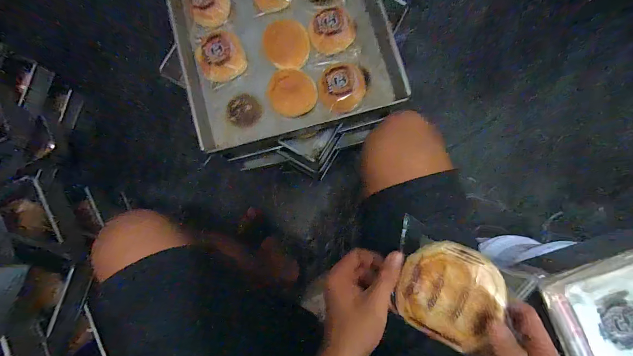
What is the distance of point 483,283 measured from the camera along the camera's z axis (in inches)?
10.34

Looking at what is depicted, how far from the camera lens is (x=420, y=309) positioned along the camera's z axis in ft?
0.923

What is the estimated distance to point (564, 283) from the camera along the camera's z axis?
1.438ft

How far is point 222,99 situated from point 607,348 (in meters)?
0.780

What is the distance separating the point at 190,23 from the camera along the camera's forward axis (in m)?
0.602

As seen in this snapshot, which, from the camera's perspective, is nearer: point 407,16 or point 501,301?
point 501,301

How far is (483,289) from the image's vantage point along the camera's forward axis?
0.858 feet

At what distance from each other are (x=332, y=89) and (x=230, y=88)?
21.6 centimetres

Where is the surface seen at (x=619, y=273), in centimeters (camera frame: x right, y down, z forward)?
(47.8, 15.0, 43.6)

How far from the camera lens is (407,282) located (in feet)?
0.945

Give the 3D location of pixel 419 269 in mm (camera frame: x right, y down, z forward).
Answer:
(106, 94, 284)

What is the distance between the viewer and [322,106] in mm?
565

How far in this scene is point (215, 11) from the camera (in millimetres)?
605

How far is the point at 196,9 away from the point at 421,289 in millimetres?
660

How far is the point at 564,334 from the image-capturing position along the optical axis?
0.433 m

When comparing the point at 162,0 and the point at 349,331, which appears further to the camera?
the point at 162,0

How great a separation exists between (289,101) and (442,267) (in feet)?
1.345

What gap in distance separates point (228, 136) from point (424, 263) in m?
0.451

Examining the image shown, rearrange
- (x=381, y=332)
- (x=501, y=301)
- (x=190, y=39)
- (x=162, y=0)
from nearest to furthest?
(x=501, y=301) → (x=381, y=332) → (x=162, y=0) → (x=190, y=39)

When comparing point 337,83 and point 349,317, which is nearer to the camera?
point 349,317

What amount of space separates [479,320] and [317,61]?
0.525 metres

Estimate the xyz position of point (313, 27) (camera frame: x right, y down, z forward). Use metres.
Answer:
(-0.007, -0.319, 0.587)

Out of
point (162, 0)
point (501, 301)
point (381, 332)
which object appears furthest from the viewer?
point (162, 0)
